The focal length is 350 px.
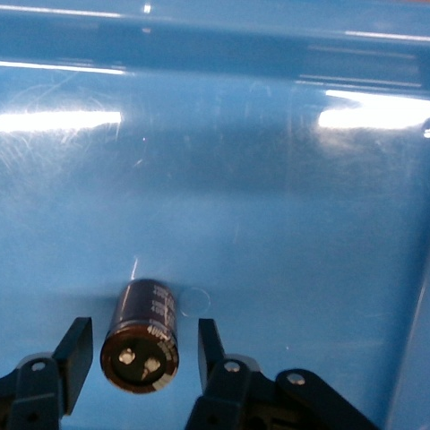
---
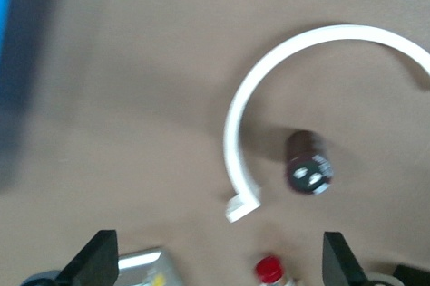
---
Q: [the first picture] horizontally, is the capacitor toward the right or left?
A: Left
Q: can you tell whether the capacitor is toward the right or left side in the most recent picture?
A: Right
